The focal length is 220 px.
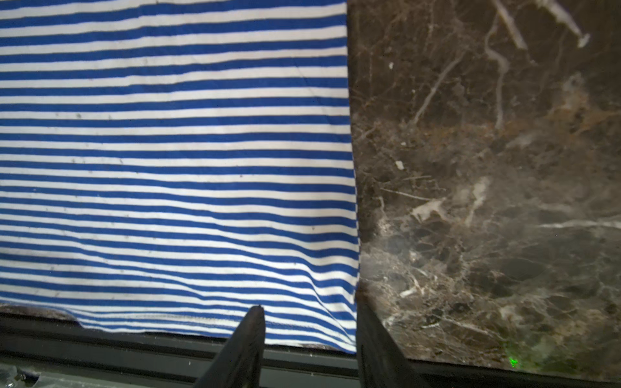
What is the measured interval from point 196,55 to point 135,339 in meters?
0.228

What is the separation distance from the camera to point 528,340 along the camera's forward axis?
0.465 ft

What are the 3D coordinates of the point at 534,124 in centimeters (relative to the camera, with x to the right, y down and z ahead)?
(11.5, -3.2, 11.2)

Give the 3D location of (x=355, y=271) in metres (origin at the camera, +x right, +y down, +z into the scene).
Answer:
(0.030, 0.049, 0.144)

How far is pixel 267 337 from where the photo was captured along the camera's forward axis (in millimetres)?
171

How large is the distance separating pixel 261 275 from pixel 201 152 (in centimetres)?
8.9

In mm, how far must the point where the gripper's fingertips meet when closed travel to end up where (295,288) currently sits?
63

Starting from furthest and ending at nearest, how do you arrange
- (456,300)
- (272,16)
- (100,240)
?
(100,240) → (456,300) → (272,16)

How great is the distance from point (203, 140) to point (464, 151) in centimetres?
15.4

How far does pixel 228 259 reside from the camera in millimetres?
158

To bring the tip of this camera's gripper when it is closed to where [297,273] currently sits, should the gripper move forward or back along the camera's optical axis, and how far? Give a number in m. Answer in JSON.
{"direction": "forward", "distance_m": 0.057}

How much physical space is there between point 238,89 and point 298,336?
167 mm

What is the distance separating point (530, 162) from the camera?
4.57 inches

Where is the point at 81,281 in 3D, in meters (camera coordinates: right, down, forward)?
(-0.194, 0.070, 0.185)

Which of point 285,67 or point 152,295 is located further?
point 152,295

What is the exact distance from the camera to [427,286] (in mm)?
142

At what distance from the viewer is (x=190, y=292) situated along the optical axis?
171 millimetres

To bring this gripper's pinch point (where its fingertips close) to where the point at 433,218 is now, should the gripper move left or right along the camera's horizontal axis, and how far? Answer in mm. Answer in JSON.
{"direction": "right", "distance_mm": 74}

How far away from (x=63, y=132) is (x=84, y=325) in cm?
16.3

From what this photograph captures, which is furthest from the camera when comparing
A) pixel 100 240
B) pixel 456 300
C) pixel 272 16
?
pixel 100 240

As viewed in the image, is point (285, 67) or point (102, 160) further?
point (102, 160)

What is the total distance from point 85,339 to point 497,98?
14.30 inches

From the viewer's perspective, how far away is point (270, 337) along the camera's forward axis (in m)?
0.171

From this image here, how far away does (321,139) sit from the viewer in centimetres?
12.7

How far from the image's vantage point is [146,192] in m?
0.153

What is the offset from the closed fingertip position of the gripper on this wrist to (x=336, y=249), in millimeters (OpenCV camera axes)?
(17, -16, 47)
